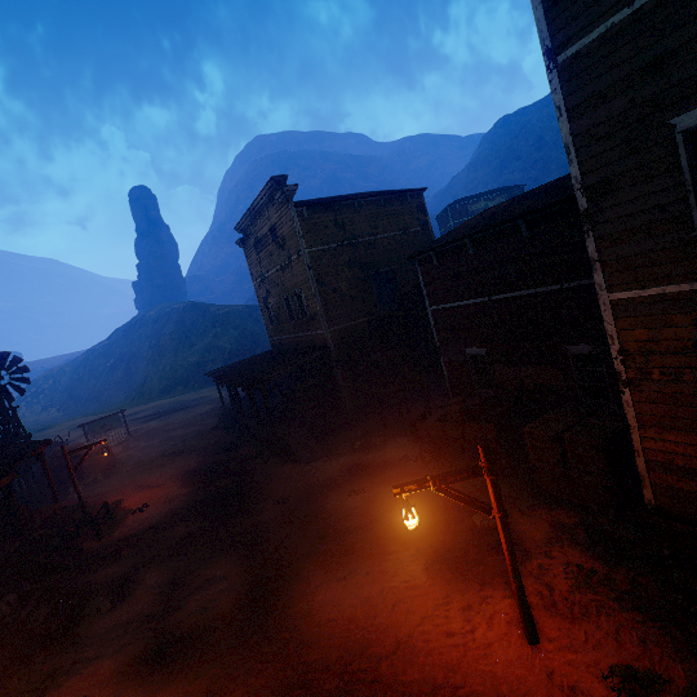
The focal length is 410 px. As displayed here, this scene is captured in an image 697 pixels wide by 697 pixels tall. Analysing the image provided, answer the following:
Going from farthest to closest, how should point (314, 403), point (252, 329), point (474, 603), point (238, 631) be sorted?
point (252, 329)
point (314, 403)
point (238, 631)
point (474, 603)

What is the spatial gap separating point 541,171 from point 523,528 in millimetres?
81166

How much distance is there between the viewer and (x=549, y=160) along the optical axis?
73842mm

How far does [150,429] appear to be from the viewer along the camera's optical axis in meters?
35.9

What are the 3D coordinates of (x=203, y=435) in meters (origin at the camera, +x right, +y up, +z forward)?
(-9.69, -5.74, 28.12)

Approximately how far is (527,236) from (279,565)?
11037mm

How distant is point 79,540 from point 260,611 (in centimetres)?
1089

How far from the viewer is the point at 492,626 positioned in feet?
24.4

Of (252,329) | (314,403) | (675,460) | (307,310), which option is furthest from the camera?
(252,329)

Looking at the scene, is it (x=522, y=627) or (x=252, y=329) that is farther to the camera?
(x=252, y=329)

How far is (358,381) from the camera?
68.8 feet

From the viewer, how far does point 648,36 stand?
17.7 feet

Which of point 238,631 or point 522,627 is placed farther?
point 238,631

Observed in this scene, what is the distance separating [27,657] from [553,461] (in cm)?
1336

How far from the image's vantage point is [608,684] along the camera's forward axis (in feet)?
19.6

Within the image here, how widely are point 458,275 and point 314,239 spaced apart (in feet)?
28.2

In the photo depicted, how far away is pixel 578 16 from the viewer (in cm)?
604

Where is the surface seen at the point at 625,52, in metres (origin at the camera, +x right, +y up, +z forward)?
(4.00, 4.29, 5.68)

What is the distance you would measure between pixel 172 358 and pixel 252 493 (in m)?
52.7

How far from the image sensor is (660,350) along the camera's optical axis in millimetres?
6553

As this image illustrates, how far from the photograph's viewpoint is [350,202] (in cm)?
2091

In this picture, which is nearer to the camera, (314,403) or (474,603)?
(474,603)

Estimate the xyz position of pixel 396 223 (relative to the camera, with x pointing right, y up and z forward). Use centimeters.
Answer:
(264, 685, 2219)
